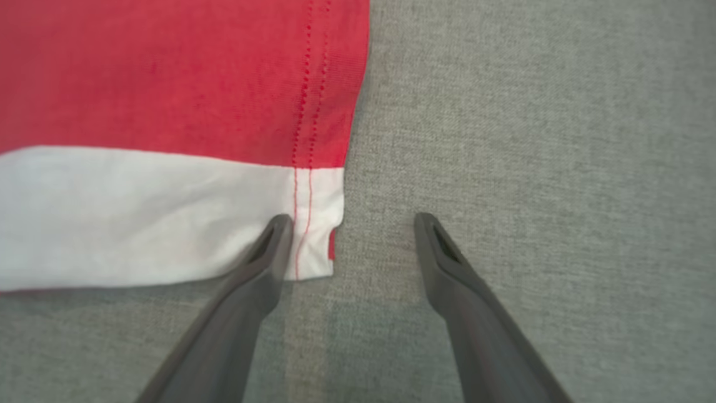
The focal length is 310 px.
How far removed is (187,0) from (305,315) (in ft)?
0.422

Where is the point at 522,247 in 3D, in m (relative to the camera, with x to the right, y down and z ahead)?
(0.053, 0.015, 0.103)

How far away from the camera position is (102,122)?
0.348 feet

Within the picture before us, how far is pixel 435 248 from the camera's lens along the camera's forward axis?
0.088 metres

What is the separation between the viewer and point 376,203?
106 millimetres

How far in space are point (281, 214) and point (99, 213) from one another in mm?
63

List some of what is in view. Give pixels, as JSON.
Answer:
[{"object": "white band", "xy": [128, 217]}]

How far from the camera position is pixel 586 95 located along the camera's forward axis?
0.381 ft

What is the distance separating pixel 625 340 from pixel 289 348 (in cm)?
10.5

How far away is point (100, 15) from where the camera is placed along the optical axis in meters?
0.113

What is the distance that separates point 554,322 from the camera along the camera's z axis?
0.324 ft

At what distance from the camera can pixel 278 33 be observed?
0.370 ft

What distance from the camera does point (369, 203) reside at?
0.106 meters

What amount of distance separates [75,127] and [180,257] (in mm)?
65

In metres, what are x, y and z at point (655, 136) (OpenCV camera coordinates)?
(0.107, -0.023, 0.113)
